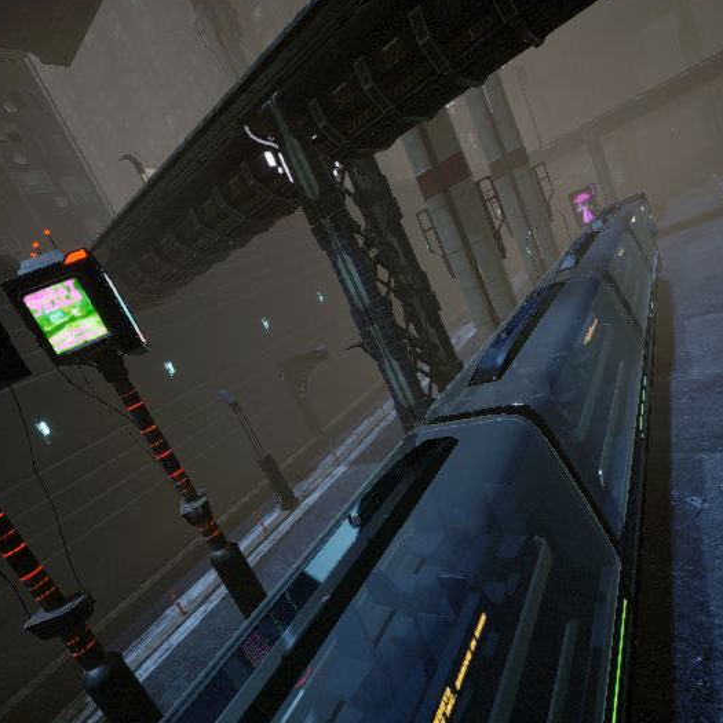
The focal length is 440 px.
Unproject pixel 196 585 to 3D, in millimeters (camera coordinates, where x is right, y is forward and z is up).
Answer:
(-5947, 15492, -8108)

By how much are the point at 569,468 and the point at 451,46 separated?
7.78 meters

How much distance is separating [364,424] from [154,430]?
1732 cm

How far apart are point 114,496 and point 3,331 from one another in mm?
14231

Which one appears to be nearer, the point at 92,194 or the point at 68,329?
the point at 68,329

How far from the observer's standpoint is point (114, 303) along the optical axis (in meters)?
6.36

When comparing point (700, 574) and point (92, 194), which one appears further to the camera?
point (92, 194)

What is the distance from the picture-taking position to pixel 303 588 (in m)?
3.84

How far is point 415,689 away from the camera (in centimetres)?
475

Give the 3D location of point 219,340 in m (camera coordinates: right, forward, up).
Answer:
(-7.46, 23.25, 1.04)

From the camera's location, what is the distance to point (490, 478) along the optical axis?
22.5 feet

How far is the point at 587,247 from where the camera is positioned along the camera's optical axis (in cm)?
1582

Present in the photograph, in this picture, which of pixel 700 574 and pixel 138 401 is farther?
pixel 700 574

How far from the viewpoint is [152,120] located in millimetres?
68827

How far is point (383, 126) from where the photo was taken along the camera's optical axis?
33.3ft

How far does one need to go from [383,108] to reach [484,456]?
7433 mm

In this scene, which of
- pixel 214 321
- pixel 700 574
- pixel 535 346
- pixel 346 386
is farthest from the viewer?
pixel 346 386

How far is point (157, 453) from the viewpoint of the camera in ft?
25.0

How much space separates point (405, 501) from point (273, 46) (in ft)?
29.4

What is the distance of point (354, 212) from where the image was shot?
35.9 metres

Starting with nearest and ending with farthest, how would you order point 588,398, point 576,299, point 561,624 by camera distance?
point 561,624 < point 588,398 < point 576,299

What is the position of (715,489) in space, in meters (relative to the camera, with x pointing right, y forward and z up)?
(8.92, 10.97, -3.25)

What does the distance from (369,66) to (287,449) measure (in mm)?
19719
